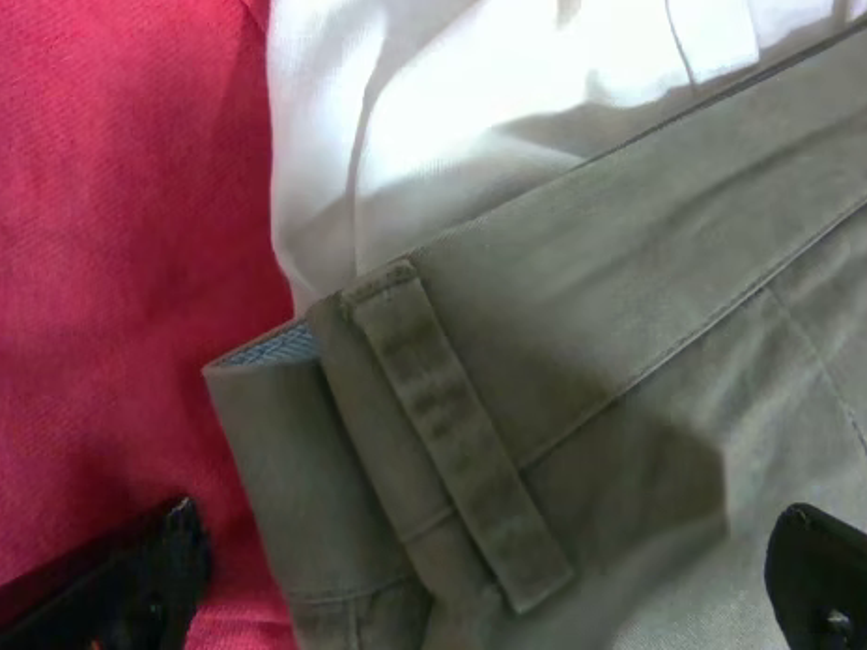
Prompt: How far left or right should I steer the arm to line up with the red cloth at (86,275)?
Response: That's 6.2 cm to the left.

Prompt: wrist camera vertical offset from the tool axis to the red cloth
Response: Looks like 3.7 cm up.

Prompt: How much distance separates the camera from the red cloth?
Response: The depth is 9.4 cm.

